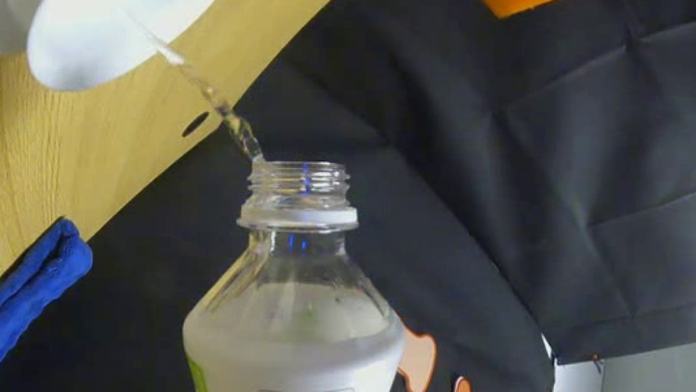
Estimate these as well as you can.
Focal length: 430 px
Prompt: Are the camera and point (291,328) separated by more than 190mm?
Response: No.

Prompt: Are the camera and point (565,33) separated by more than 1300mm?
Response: No.

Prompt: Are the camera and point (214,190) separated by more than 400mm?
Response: Yes.

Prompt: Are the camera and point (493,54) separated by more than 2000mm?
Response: No.

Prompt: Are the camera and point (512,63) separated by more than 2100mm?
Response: No.

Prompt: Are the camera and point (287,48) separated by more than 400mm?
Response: Yes.

